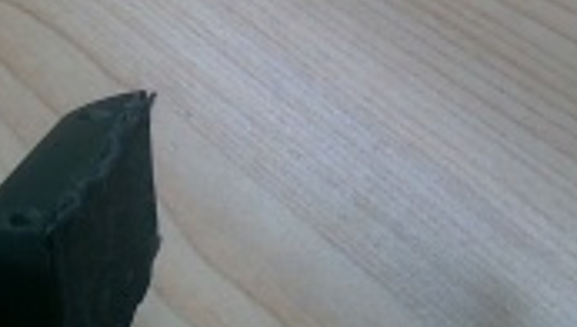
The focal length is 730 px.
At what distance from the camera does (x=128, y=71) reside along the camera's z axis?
175mm

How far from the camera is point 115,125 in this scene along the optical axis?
91mm

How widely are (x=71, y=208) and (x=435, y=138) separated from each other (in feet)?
0.33

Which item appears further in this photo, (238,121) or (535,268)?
(238,121)

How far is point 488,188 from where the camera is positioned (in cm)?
15.4

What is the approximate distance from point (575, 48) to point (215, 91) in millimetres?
84

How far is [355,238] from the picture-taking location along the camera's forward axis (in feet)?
0.50

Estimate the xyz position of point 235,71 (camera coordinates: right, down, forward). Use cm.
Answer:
(-1.2, -2.2, 17.2)

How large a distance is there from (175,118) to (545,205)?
0.08 meters

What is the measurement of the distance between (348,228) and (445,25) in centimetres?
5.5

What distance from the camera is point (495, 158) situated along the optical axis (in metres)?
0.16

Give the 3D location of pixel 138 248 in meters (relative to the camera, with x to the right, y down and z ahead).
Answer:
(-0.019, 0.011, 0.095)

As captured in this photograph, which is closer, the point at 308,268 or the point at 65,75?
the point at 308,268

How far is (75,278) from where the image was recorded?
0.07 meters

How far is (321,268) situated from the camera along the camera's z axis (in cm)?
15.2

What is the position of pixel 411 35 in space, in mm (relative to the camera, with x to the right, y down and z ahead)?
(29, -31, 169)

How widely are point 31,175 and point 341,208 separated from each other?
0.285 ft

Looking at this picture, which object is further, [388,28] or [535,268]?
[388,28]

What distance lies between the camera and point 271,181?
160 millimetres

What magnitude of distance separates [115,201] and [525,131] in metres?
0.10

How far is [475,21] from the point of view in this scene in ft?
0.55
